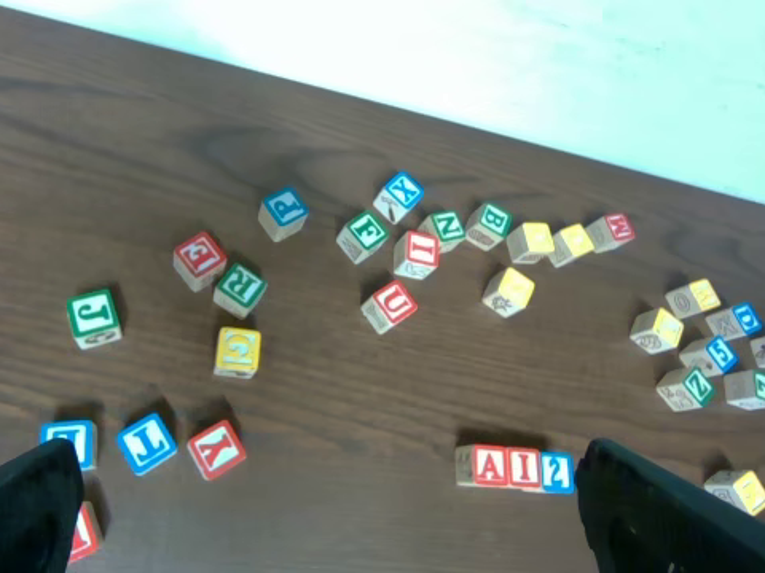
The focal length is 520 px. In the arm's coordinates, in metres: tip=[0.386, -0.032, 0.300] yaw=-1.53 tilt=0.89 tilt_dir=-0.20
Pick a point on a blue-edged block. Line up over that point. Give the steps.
Blue-edged block: pixel (147, 443)
Going straight down, the gripper lands at: (200, 494)
Gap right in the picture ≈ -0.039 m
Gap up in the picture ≈ 0.031 m
Picture right, in the arm's axes = (cos(yaw), sin(yaw)) = (cos(-1.53), sin(-1.53)) = (0.041, -0.999)
Picture up, in the arm's axes = (-sin(yaw), cos(yaw)) = (0.999, 0.041)
Move = gap right × picture right + gap up × picture up = -0.039 × (0.041, -0.999) + 0.031 × (0.999, 0.041) = (0.029, 0.040) m
Goal = tip + move = (0.386, -0.032) + (0.029, 0.040) = (0.415, 0.008) m
Distance to move = √(0.029² + 0.040²) = 0.049 m
Lined up already (within 0.02 m)? 0.049 ≥ 0.02, so no
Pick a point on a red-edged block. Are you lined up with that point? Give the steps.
Red-edged block: pixel (490, 459)
Going straight down, the gripper lands at: (200, 494)
Gap right in the picture ≈ 0.215 m
Gap up in the picture ≈ 0.028 m
Picture right, in the arm's axes = (cos(yaw), sin(yaw)) = (cos(-1.53), sin(-1.53)) = (0.041, -0.999)
Picture up, in the arm's axes = (-sin(yaw), cos(yaw)) = (0.999, 0.041)
Move = gap right × picture right + gap up × picture up = 0.215 × (0.041, -0.999) + 0.028 × (0.999, 0.041) = (0.037, -0.214) m
Goal = tip + move = (0.386, -0.032) + (0.037, -0.214) = (0.423, -0.246) m
Distance to move = √(0.037² + (-0.214)²) = 0.217 m
Lined up (within 0.02 m)? 0.217 ≥ 0.02, so no
